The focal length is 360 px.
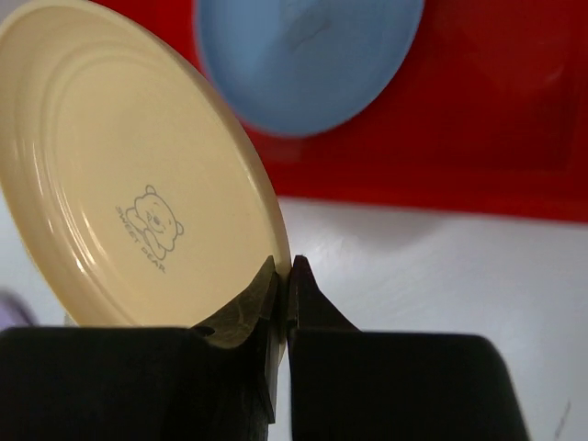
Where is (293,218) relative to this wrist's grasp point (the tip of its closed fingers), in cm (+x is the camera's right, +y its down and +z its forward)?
(-0.3, -1.9, 20.2)

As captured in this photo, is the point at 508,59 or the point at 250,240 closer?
the point at 250,240

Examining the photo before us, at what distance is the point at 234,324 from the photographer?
3.06 inches

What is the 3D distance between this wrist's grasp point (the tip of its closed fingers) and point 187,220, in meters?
0.058

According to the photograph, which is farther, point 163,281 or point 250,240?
point 163,281

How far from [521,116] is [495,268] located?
0.115 m

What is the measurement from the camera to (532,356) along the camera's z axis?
0.279 m

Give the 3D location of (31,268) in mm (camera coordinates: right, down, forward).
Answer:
(-453, 85, 597)

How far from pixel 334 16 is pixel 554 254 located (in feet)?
0.810

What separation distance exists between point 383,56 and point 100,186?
21.4cm

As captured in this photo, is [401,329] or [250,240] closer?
[250,240]

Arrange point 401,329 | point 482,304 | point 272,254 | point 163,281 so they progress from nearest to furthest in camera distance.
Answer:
point 272,254, point 163,281, point 482,304, point 401,329

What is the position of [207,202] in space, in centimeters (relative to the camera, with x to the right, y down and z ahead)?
(-4.3, -0.7, 16.3)

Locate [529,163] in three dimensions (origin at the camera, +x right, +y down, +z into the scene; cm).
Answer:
(16.0, -3.8, 25.1)

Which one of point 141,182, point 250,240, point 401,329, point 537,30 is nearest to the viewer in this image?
point 250,240

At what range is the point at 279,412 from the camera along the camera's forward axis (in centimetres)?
6.5

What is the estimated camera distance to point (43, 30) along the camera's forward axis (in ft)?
0.504

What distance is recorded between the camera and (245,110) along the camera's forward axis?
322 mm

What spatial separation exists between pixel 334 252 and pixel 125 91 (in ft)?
0.748

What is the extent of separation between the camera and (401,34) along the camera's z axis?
0.260m

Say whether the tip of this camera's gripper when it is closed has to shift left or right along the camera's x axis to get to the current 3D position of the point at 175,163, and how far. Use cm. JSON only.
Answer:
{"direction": "left", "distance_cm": 5.2}

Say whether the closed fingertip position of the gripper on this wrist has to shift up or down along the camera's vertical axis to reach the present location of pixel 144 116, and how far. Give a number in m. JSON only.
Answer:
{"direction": "up", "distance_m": 0.065}

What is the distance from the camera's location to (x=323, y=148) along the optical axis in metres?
0.321

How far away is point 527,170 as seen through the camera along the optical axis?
0.825ft

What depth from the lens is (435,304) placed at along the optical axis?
0.305 metres

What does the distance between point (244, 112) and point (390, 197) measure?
15.4 cm

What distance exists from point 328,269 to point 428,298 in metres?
0.093
